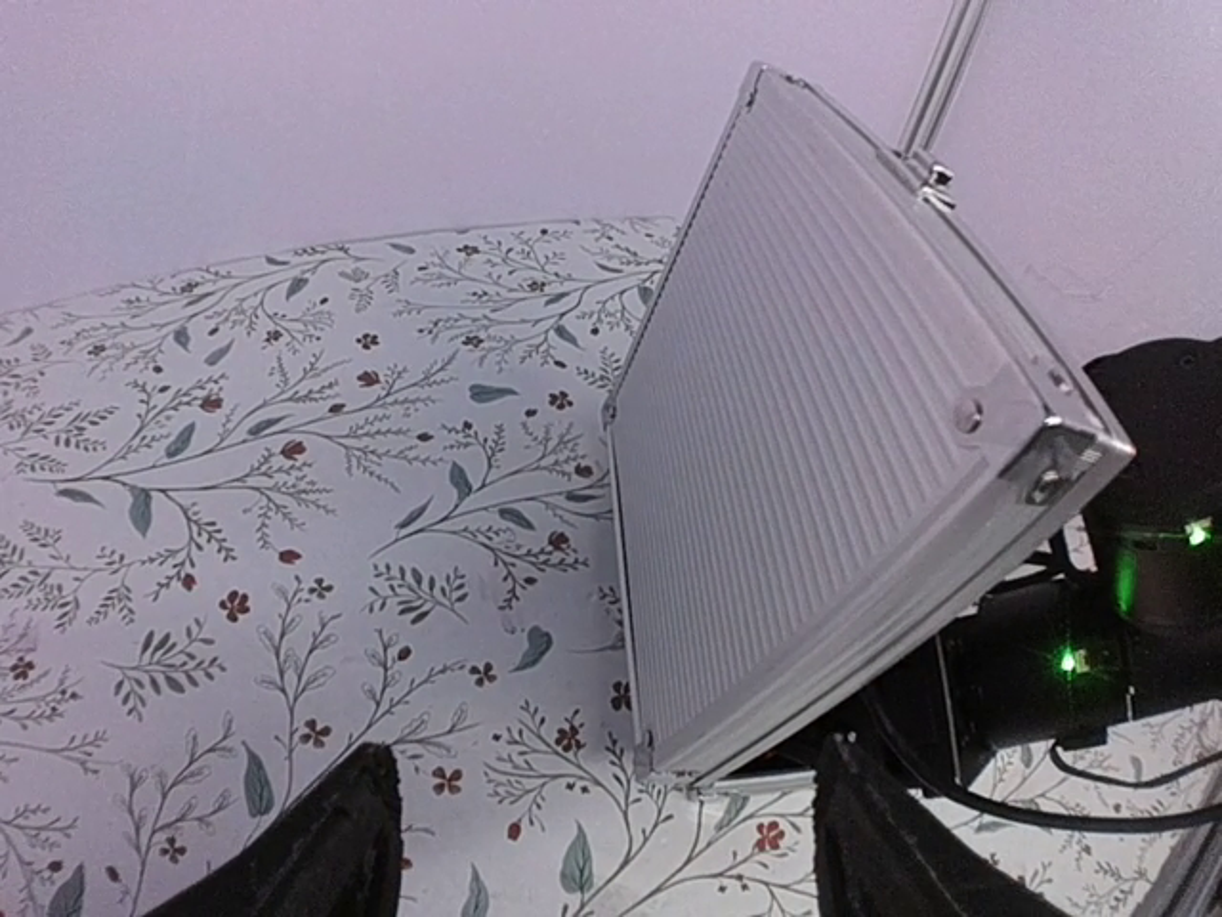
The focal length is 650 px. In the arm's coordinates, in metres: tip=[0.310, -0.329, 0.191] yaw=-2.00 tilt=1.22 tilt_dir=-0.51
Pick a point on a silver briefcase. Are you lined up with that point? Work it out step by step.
Silver briefcase: pixel (821, 440)
Going straight down, the gripper lands at: (512, 885)
Error right in the image ≈ 0.046 m
Error up in the image ≈ 0.072 m
Image right, in the arm's axes = (cos(yaw), sin(yaw)) = (cos(-2.00), sin(-2.00)) = (-0.416, -0.909)
Image up, in the arm's axes = (-sin(yaw), cos(yaw)) = (0.909, -0.416)
Move = error right · image right + error up · image up = 0.046 · (-0.416, -0.909) + 0.072 · (0.909, -0.416) = (0.046, -0.072) m
New position = tip + move = (0.310, -0.329) + (0.046, -0.072) = (0.356, -0.401) m
Distance to move = √(0.046² + (-0.072)²) = 0.085 m
Lined up (within 0.02 m)? 0.085 ≥ 0.02, so no
